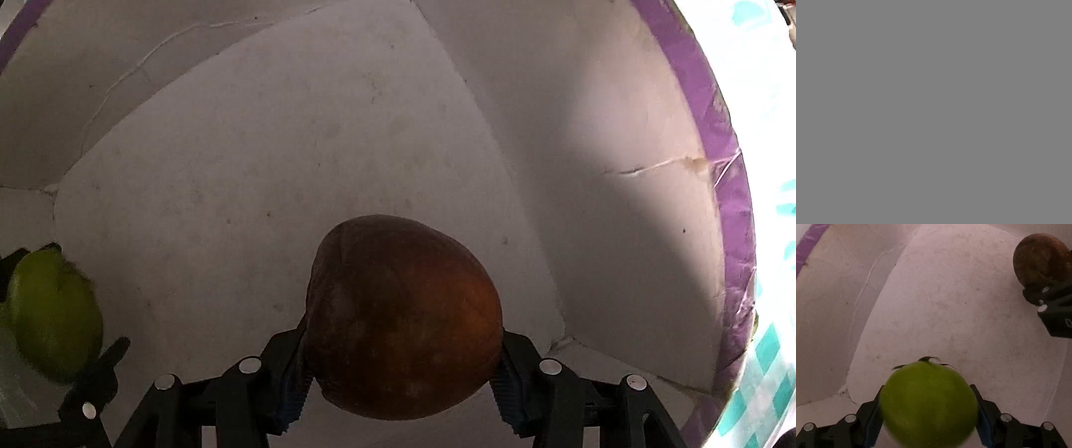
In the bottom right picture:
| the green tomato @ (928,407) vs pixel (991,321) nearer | the green tomato @ (928,407) |
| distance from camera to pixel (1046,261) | 3.1 inches |
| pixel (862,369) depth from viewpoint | 7.0 inches |
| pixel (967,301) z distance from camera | 7.1 inches |
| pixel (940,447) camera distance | 2.7 inches |
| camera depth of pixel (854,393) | 6.8 inches |
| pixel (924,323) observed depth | 7.1 inches |
